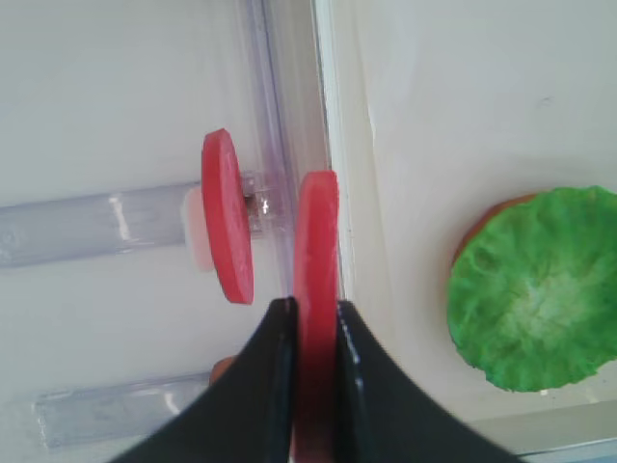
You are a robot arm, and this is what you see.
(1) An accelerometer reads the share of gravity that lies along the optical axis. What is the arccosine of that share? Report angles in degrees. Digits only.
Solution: 16
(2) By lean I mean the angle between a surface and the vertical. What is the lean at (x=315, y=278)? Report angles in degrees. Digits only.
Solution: 65
